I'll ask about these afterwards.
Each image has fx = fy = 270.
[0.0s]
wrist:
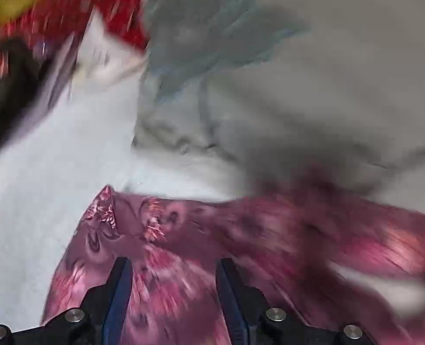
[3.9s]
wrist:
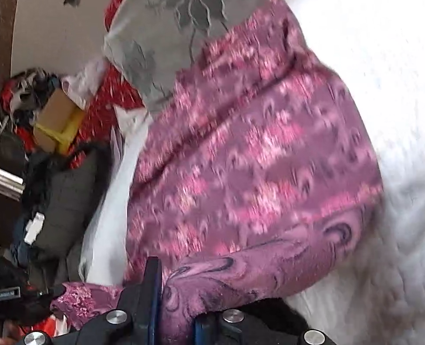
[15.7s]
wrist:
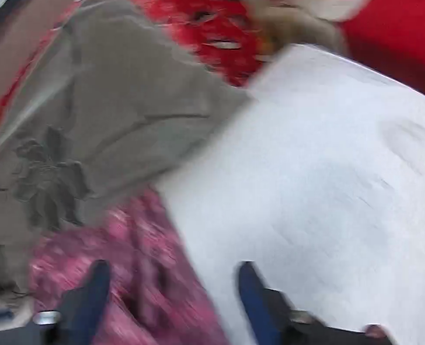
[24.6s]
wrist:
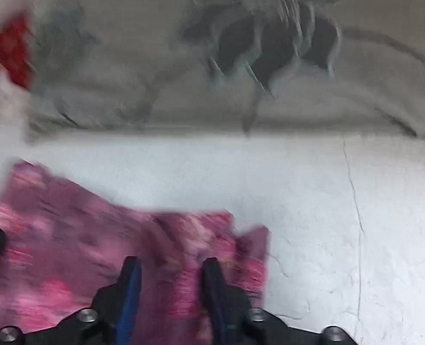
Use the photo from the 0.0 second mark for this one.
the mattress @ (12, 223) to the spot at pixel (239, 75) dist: 27.8 centimeters
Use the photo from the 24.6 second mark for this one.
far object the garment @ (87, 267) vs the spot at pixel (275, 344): The garment @ (87, 267)
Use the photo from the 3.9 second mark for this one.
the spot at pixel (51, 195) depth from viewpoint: 81.4 centimeters
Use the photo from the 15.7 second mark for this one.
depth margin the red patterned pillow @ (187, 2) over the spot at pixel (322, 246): 20.4 centimeters
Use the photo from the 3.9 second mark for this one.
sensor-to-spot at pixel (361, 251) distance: 14.8 centimeters
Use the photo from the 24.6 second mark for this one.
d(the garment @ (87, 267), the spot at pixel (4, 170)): 26.3 centimeters
